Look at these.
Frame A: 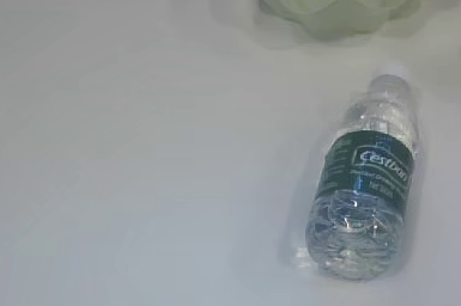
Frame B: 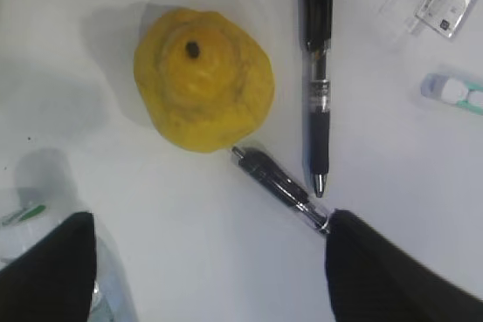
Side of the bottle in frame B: left.
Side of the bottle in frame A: right.
